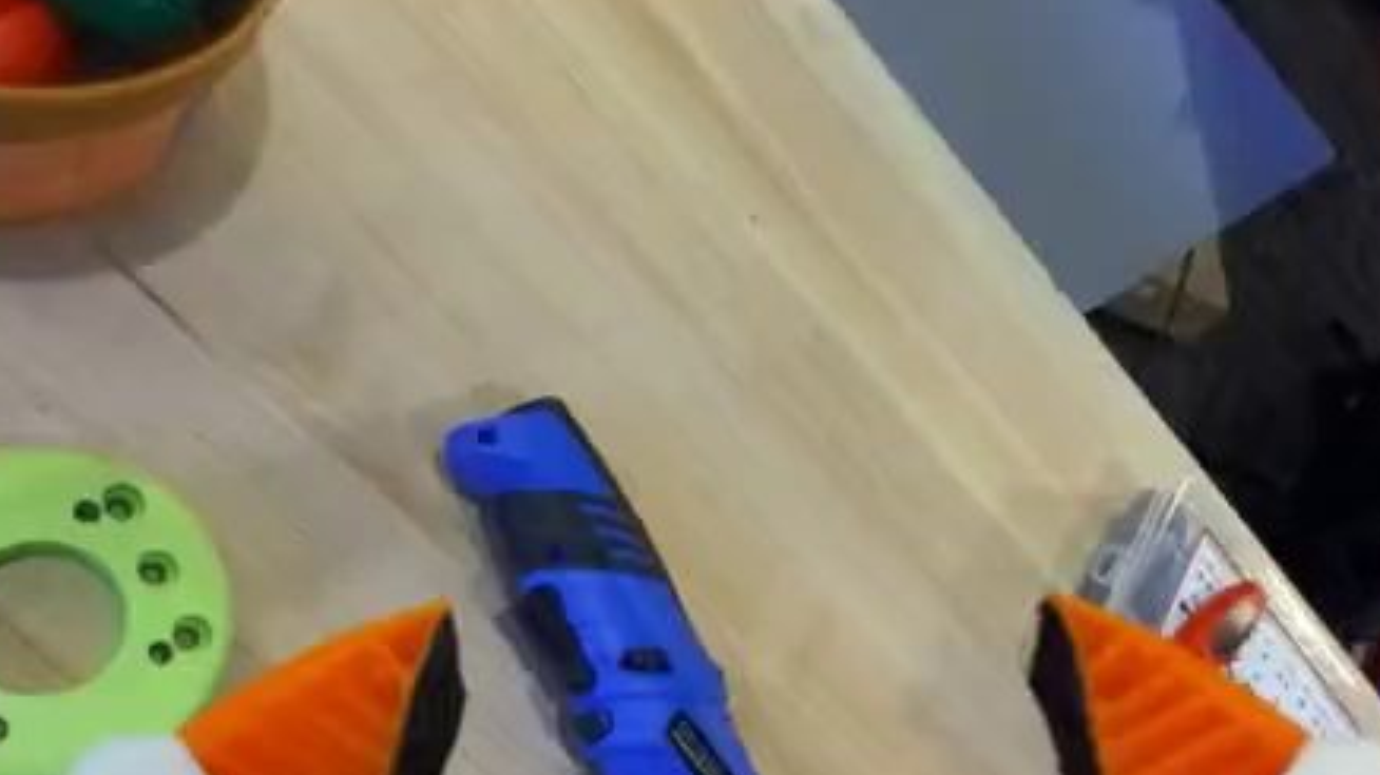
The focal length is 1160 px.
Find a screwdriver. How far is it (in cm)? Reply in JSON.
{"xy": [625, 684], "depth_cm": 35.0}
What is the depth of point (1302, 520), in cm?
212.2
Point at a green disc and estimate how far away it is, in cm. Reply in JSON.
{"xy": [7, 605], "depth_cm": 29.2}
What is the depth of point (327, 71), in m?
0.371
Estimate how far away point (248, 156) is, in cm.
35.2
